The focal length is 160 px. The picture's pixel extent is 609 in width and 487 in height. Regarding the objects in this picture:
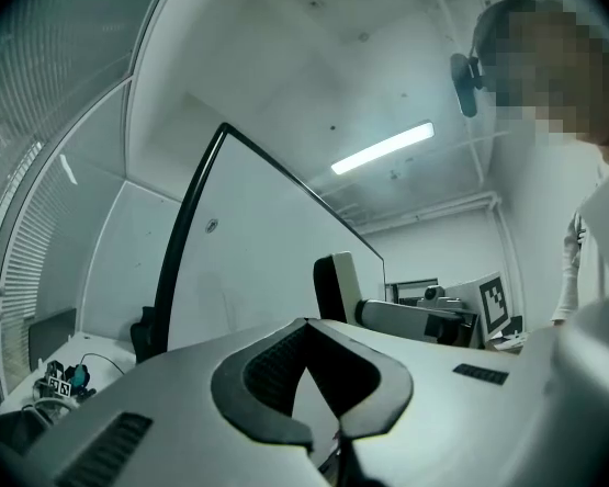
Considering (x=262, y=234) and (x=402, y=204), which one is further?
(x=402, y=204)

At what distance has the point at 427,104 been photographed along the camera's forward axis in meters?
1.44

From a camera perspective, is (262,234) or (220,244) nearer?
(220,244)

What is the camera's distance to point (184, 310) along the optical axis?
0.610ft

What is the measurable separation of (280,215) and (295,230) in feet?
0.19

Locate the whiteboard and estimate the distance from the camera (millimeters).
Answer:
[250, 273], 285 millimeters

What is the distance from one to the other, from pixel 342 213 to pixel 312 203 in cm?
298.1

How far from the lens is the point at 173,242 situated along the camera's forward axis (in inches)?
7.43

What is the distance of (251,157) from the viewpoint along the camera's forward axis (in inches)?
12.72

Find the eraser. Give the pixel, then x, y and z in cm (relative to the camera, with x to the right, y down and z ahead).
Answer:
(339, 290), at (3.1, 4.2, 14.5)

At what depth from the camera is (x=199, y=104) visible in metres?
1.77

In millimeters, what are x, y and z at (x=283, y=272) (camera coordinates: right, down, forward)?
(-45, 63, 352)

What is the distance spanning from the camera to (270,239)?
1.104 ft

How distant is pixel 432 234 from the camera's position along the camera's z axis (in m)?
2.55

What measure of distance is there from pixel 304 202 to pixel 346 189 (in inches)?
103.03

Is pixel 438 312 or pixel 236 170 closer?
pixel 438 312

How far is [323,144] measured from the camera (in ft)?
8.01

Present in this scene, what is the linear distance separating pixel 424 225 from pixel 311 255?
124.00 inches

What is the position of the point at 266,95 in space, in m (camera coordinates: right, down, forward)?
(-0.517, -1.974, 1.725)
